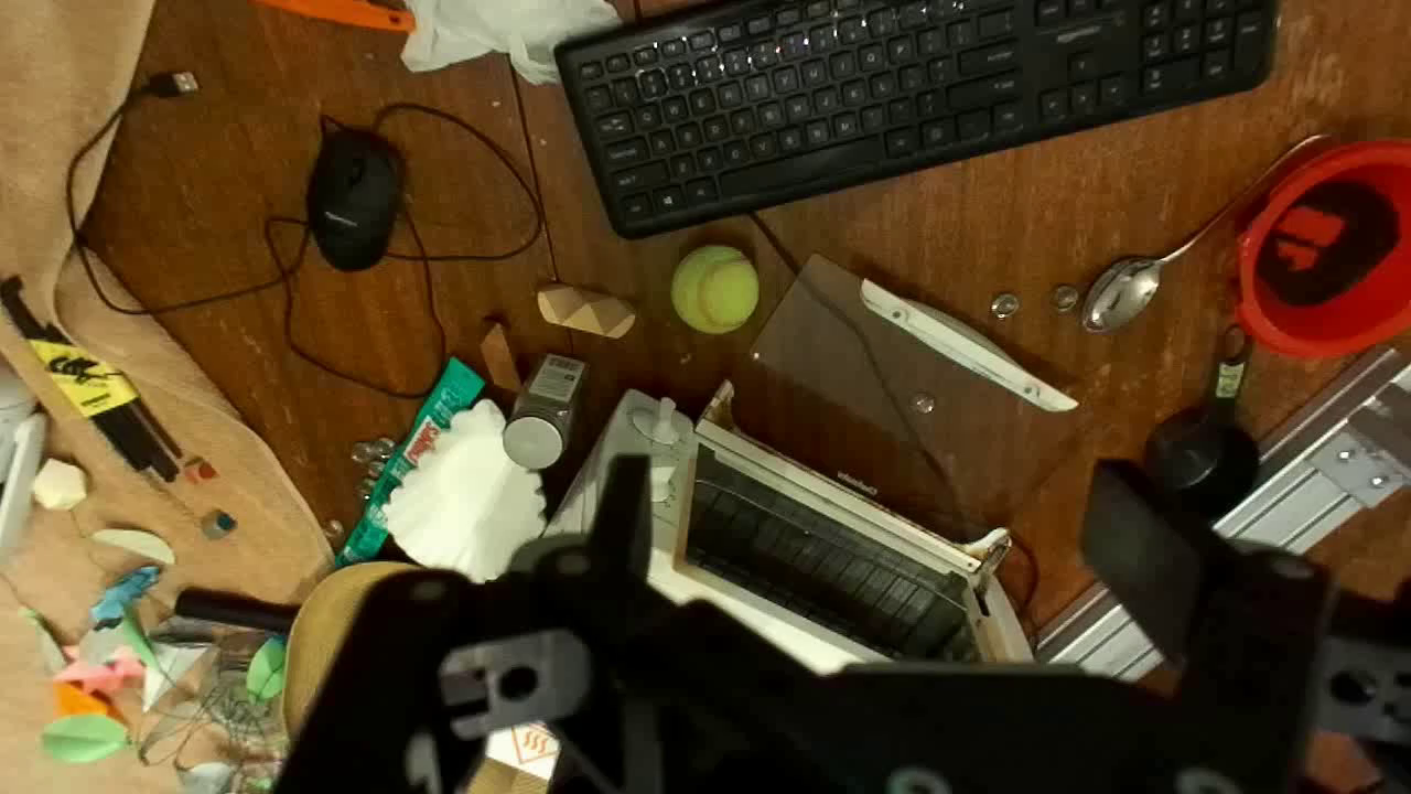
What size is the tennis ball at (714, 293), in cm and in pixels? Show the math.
Actual span ≈ 6.1 cm
Edge pixels: (714, 246), (714, 333)
Span in pixels = 333 - 246 = 87 px
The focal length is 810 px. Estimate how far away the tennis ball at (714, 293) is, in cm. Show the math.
Depth = focal length · actual span / span in pixels = 810 · 6.1 / 87 = 56.8 cm
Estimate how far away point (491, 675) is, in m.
0.112
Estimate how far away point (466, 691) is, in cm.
11.0
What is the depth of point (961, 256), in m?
0.602
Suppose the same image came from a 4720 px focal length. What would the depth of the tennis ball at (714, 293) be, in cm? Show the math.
Depth = focal length · actual span / span in pixels = 4720 · 6.1 / 87 = 330.9 cm
